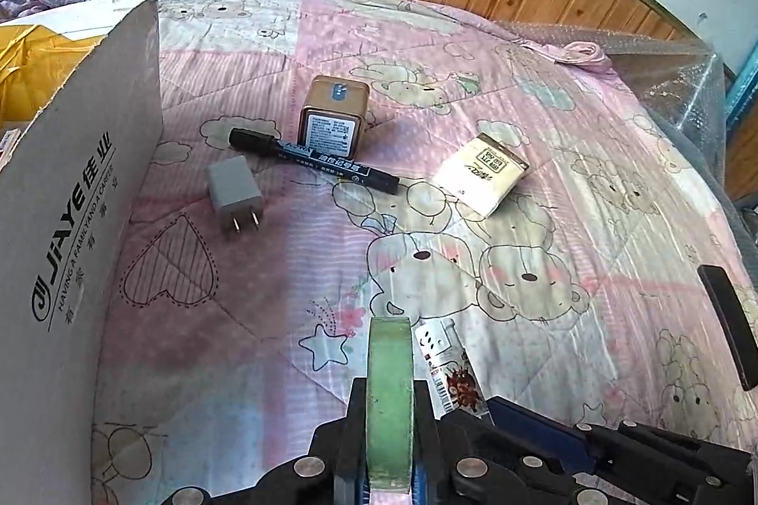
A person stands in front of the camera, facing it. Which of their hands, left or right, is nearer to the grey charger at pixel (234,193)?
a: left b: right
b
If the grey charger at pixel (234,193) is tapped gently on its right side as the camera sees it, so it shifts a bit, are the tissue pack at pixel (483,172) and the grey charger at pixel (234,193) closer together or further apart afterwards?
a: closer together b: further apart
b
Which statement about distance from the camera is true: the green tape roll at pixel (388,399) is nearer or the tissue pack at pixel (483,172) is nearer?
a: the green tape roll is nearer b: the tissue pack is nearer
a
